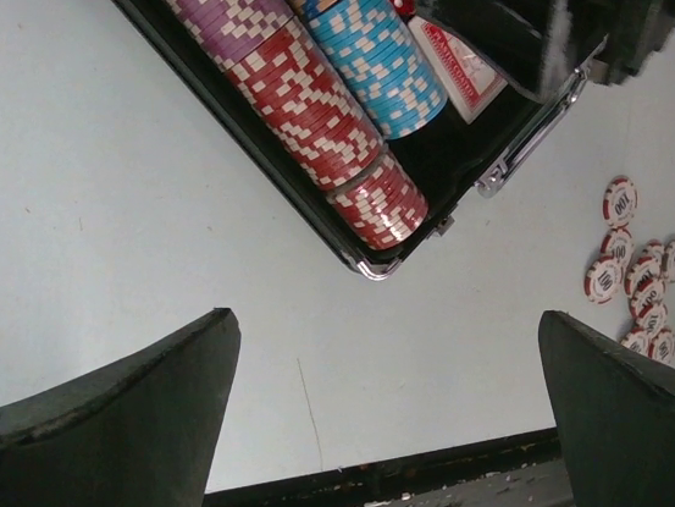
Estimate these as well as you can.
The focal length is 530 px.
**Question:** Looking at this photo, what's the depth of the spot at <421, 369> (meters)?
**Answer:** 0.338 meters

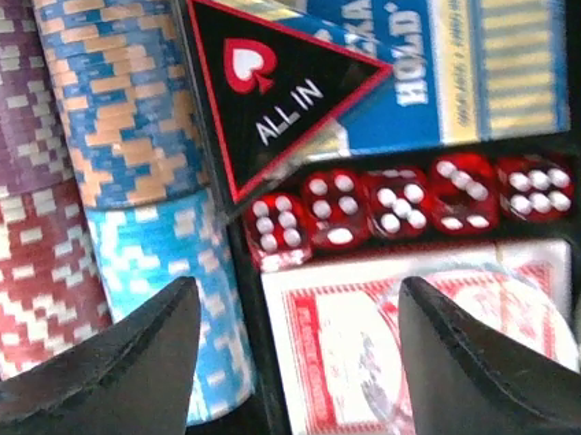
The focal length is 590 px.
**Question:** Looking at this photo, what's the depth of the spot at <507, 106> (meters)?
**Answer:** 0.155 meters

